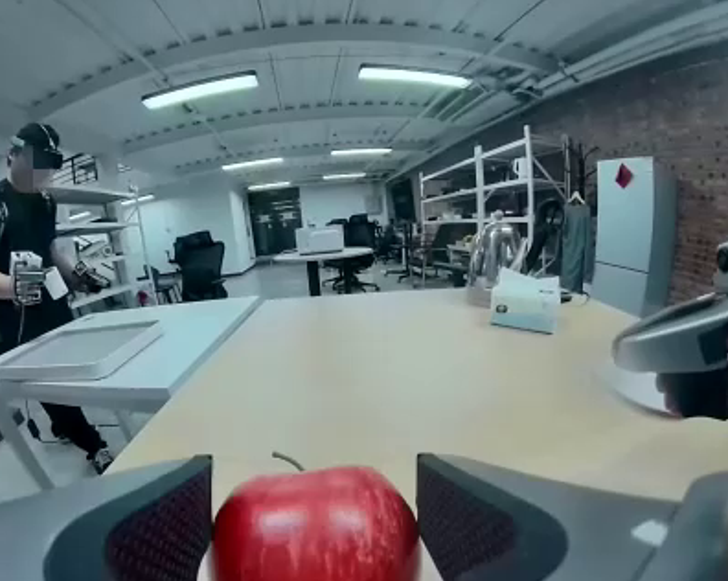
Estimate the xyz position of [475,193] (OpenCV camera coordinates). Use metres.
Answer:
(1.646, -1.424, 4.036)

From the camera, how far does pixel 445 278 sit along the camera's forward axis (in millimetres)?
5068

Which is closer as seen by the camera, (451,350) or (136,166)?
(451,350)

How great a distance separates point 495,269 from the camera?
0.683 metres

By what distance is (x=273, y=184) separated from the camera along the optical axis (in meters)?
5.168

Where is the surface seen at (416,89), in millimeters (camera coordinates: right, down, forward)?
(805, -2795, 3552)

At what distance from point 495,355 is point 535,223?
4.123 ft

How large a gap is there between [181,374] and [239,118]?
455.2cm

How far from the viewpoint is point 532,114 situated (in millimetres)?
3232

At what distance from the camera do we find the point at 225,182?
4.885 meters

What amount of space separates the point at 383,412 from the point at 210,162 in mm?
6017

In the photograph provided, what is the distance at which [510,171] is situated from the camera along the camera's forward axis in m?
3.468

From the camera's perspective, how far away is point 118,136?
2.960 m

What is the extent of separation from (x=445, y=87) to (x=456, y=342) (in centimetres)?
423.1

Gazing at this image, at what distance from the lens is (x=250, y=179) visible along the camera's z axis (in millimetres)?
5076

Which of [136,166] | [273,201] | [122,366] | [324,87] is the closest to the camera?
[122,366]

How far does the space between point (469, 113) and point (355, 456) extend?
4.898 metres

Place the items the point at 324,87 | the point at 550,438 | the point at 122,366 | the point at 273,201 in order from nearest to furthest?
the point at 550,438
the point at 122,366
the point at 324,87
the point at 273,201

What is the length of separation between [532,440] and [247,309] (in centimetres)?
71.5

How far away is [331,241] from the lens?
270.4 centimetres

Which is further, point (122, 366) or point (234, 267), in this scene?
point (234, 267)

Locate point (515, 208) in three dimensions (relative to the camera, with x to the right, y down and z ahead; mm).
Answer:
(2035, -1111, 3602)

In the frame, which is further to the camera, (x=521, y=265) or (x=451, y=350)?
(x=521, y=265)
